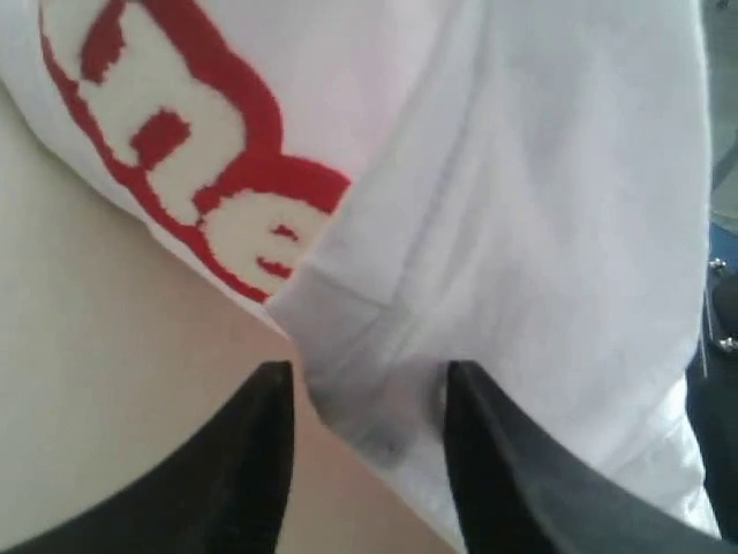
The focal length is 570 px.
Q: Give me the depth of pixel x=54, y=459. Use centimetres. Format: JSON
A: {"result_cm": 18.0}
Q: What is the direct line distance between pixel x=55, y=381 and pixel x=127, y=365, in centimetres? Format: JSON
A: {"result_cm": 2.3}
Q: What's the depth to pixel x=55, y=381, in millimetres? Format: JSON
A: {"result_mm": 193}
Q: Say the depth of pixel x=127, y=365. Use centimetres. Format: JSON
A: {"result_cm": 20.6}
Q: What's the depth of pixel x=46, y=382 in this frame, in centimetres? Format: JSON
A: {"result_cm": 19.2}
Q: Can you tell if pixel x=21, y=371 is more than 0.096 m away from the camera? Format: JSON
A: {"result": true}
